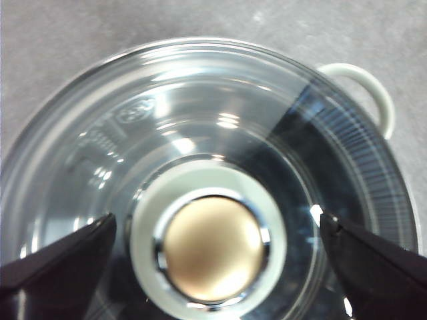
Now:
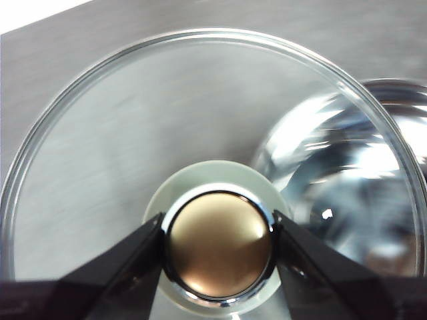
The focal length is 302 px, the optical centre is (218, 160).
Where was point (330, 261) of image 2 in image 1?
on the gripper
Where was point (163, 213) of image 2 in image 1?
moved
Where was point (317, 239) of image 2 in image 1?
on the gripper
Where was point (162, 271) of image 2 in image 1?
moved
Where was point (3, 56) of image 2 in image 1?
out of view
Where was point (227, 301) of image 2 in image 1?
moved
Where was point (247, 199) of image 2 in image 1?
moved
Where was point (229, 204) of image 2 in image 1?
moved
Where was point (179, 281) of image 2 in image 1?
moved
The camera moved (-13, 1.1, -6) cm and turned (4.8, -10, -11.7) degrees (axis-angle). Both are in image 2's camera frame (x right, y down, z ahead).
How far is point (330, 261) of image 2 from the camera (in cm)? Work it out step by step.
Same point in image 1: it moves with the camera, so can't triangulate
Estimated depth: about 9.3 cm
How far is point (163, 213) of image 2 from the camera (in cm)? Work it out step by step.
Same point in image 1: it moved, so can't triangulate
Estimated depth: about 13.6 cm
